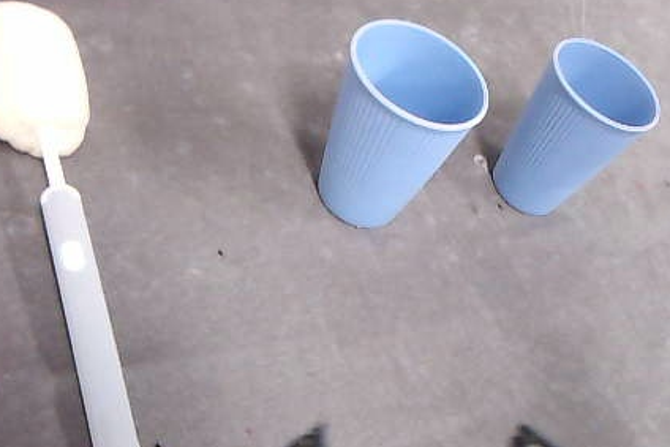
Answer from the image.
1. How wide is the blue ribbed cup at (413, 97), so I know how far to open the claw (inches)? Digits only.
3
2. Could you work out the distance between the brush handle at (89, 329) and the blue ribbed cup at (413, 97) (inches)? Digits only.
9
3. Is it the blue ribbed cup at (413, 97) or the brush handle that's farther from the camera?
blue ribbed cup
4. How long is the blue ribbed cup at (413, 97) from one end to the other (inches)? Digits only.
5
